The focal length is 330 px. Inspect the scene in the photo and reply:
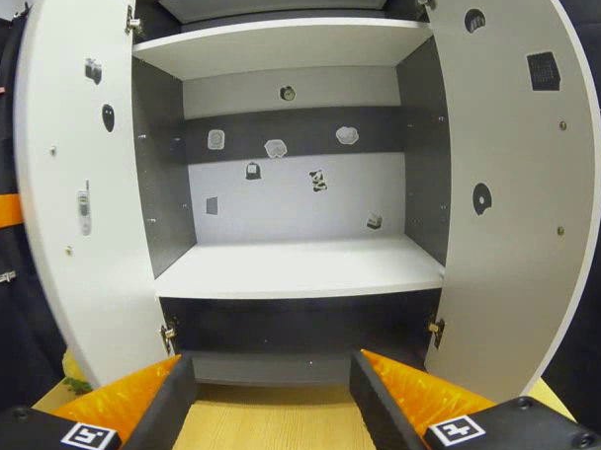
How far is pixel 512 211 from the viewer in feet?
0.949

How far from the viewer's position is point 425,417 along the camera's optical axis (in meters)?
0.084

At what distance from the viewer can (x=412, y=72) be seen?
0.560 m

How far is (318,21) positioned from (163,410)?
0.555 meters

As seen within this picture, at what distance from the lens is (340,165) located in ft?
2.370

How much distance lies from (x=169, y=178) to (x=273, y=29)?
386mm

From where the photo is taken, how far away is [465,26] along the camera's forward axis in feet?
0.930

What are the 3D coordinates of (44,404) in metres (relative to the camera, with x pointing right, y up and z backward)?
(-0.572, -0.487, -0.432)

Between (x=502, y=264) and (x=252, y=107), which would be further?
(x=252, y=107)

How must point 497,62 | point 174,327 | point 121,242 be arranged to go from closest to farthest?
point 497,62
point 121,242
point 174,327

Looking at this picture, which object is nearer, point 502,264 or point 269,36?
point 502,264

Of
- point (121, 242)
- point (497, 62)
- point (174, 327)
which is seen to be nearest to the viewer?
point (497, 62)

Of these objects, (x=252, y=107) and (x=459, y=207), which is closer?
(x=459, y=207)

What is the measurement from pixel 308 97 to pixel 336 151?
158mm

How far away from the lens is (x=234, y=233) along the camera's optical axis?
29.92 inches

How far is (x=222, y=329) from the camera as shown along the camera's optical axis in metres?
0.695

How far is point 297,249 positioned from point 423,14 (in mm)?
591

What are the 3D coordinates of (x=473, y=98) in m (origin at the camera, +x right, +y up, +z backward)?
(0.225, 0.178, -0.328)

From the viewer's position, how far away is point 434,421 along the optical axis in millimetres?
81

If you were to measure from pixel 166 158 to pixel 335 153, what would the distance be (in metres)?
0.377

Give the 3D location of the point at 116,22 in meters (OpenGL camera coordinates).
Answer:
(-0.269, 0.353, -0.323)

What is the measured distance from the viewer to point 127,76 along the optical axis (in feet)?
1.267

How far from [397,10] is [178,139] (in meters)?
0.598
